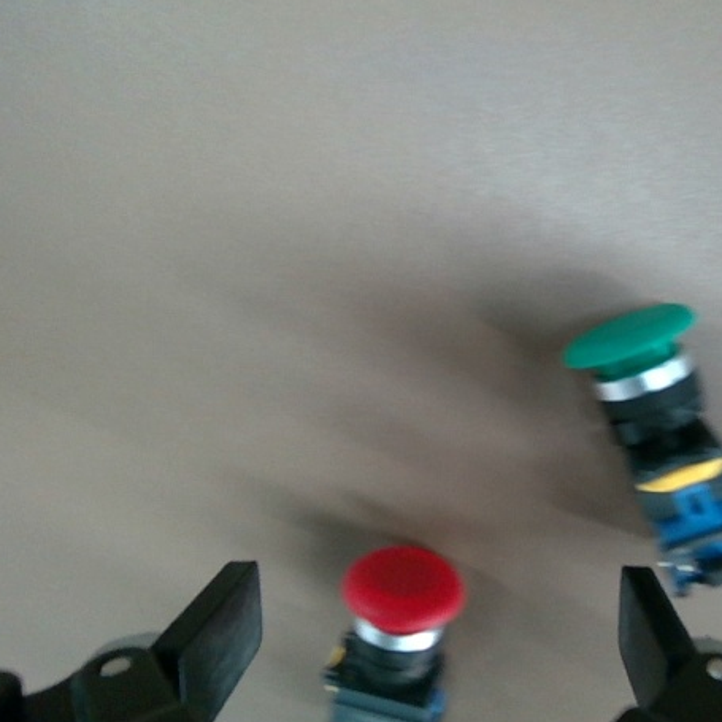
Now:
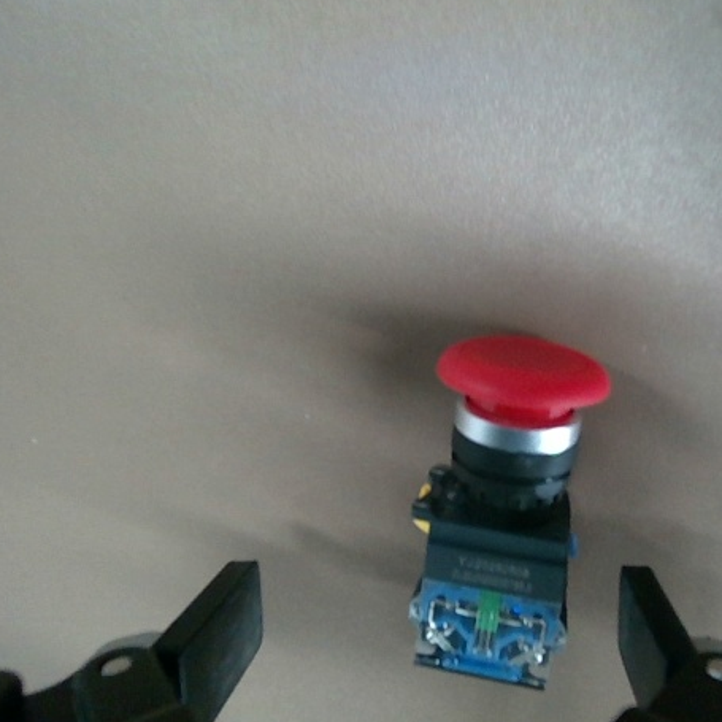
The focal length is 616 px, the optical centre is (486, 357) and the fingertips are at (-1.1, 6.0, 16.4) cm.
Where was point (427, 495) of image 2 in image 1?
[339, 663]
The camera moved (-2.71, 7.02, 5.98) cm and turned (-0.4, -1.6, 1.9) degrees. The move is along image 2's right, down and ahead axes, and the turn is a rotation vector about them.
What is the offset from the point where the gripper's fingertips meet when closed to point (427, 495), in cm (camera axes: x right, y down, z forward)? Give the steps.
In image 1: (339, 663)
Lens distortion: small
With the camera's turn undone = (339, 663) rotated by (0.4, 1.6, -1.9) degrees = (368, 660)
Disparity in y = 660 - 495 = 165 px
Pixels from centre = 660 - 357 = 303 px
Depth = (focal length * move down - pixels from centre * move ahead) / disparity = (616 * 7.02 - 303 * 5.98) / 165 = (4324.32 - 1811.94) / 165 = 2512.38 / 165 = 15.2 cm
Right of the camera = (x - centre x) * depth / focal length = (427 - 486) * 15.2 / 616 = -1.5 cm
Down from the camera = (y - centre y) * depth / focal length = (495 - 357) * 15.2 / 616 = 3.4 cm
From the fingertips = (right, down, depth) - fingertips = (-1.5, 3.4, 15.2) - (-1.1, 6.0, 16.4) = (-0.4, -2.6, -1.2) cm
Would the fingertips close on that exact spot? no
